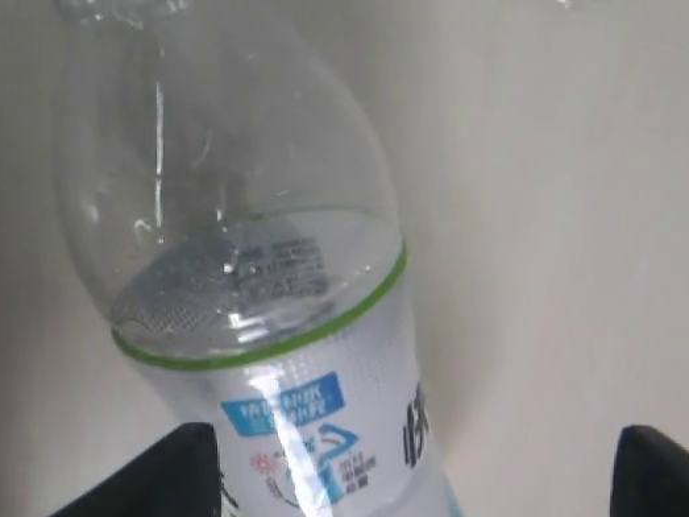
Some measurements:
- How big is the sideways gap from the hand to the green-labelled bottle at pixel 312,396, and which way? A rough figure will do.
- Left: 2 cm.
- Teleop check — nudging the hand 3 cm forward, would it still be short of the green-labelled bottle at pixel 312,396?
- Nope.
